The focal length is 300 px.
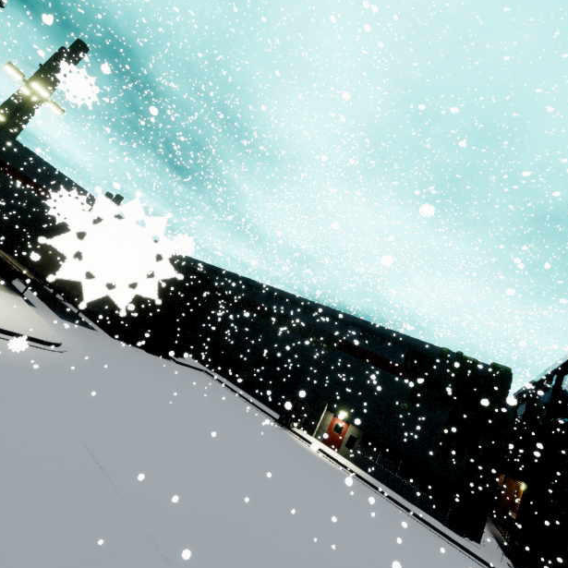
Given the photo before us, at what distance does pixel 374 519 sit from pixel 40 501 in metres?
14.1

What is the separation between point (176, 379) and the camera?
67.5 ft

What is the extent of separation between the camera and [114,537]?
5.60 m

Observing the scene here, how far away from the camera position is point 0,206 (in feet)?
99.5

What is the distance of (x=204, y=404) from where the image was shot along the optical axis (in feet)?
58.5

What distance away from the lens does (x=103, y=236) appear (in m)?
0.42

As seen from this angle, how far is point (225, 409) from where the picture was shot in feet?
63.7

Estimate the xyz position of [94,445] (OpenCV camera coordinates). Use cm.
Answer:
(-517, 442, 809)

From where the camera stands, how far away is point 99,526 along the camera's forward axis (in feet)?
18.5

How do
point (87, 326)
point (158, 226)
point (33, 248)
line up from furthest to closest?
point (33, 248) > point (87, 326) > point (158, 226)

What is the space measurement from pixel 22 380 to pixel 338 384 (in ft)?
70.2

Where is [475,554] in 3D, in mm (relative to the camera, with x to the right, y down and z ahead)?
(10429, 14772, 15933)

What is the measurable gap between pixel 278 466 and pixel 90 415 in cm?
873

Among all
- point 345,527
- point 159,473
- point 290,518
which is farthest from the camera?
point 345,527

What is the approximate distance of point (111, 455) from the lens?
26.3ft

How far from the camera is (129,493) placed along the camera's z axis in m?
6.96

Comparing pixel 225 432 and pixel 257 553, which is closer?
pixel 257 553

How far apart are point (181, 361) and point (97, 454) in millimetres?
19752

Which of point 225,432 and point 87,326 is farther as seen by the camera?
point 87,326

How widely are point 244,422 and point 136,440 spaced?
10125 millimetres

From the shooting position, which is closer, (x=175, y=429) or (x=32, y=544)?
(x=32, y=544)

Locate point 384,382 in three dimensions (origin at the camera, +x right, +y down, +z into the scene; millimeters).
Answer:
(8215, 8084, 23962)

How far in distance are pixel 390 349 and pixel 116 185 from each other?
23293 millimetres
